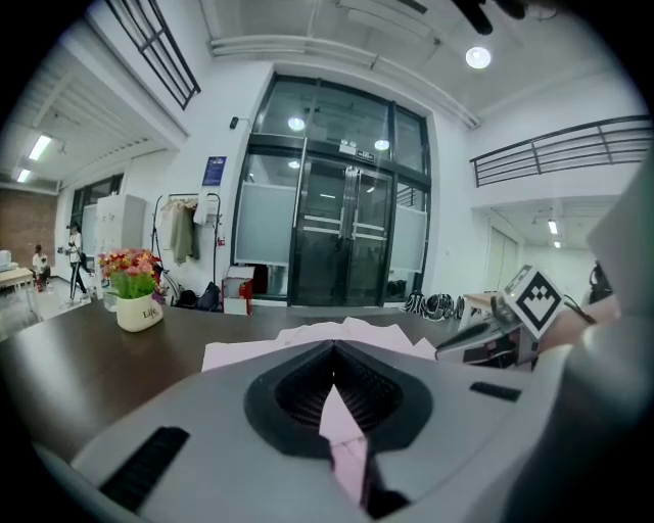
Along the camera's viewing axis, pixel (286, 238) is 7.6 ft out.
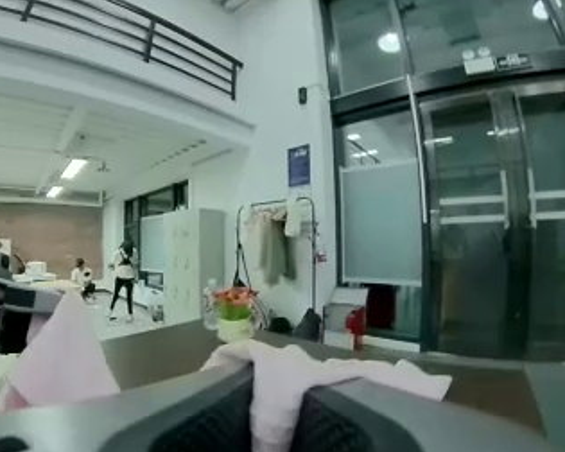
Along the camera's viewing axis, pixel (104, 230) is 20.0 ft out.
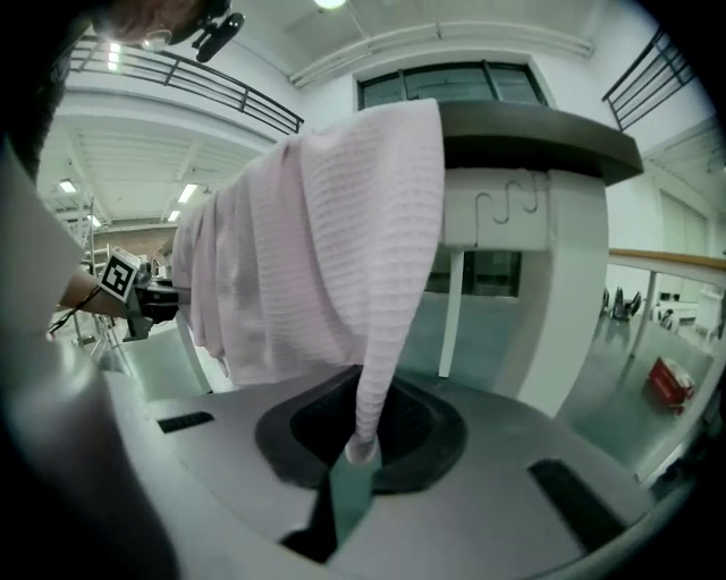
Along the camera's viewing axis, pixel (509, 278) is 7.0 ft out.
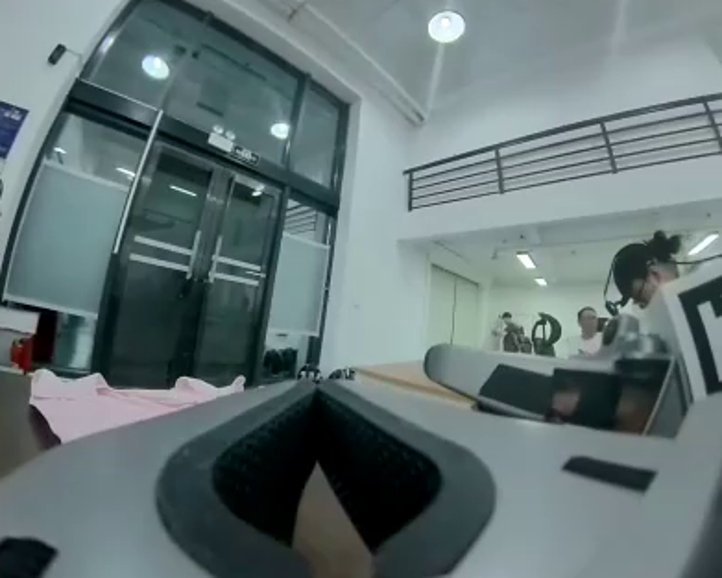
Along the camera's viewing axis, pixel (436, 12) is 9.5 ft out.
